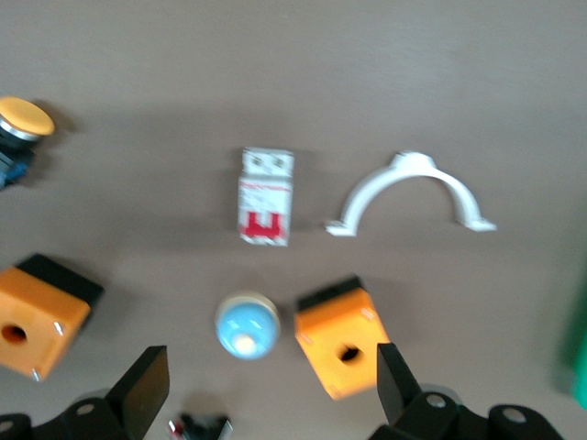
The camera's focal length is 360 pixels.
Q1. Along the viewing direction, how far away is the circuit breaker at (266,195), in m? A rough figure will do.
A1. Around 0.27 metres

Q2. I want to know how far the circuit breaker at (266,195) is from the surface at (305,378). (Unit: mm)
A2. Around 246 millimetres

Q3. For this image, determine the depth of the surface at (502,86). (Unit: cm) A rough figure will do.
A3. Around 30 centimetres

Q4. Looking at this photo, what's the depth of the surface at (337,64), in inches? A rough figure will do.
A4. Around 12 inches

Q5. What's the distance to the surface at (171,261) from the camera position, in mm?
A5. Around 355 millimetres

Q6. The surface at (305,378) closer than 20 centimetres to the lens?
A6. Nope

